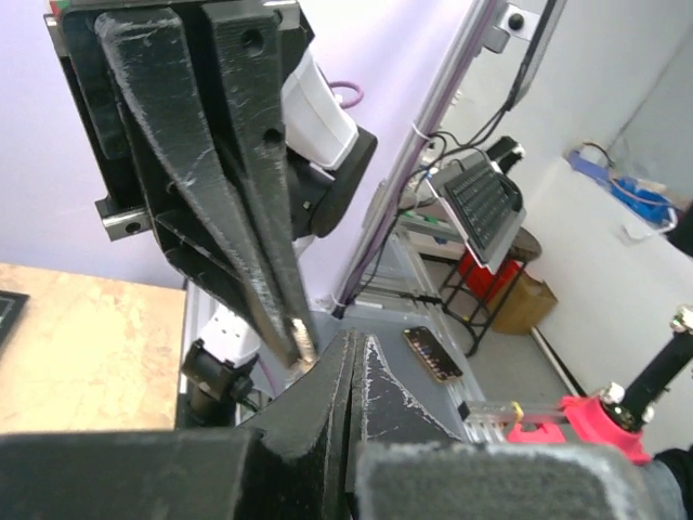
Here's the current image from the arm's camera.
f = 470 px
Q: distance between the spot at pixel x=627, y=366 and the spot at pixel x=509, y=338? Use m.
0.66
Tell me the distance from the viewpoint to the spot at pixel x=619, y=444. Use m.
0.89
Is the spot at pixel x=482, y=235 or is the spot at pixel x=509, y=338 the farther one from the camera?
spot at pixel x=509, y=338
